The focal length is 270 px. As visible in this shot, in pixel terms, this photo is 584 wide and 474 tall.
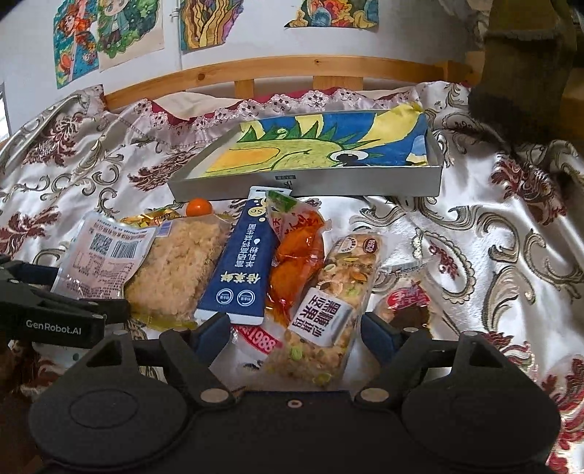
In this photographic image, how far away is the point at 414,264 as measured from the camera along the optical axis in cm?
20.2

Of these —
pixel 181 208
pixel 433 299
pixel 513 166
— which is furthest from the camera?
pixel 181 208

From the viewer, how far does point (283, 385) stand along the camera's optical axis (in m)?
0.13

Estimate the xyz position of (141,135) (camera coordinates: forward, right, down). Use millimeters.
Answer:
(510, -349, -264)

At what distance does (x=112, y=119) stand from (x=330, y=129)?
0.51 meters

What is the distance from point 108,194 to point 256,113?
334mm

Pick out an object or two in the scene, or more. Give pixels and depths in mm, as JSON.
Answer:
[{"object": "white-red packet", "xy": [255, 339], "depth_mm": 172}, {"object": "nut bar", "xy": [334, 302], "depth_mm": 155}, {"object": "wooden rail", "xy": [277, 73], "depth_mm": 542}]

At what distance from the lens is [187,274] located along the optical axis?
200 millimetres

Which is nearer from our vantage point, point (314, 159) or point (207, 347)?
point (207, 347)

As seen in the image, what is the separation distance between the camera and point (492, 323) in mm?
158

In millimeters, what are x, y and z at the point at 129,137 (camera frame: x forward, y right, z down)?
(504, -382, -264)

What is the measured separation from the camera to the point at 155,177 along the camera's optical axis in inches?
17.49

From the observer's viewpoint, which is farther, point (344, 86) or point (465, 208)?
point (344, 86)

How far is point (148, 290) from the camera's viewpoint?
0.20 meters

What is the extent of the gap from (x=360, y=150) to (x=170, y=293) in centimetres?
32.4

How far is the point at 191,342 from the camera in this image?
10.0 cm

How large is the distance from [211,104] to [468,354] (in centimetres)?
66.5

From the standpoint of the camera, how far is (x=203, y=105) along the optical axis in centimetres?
55.7
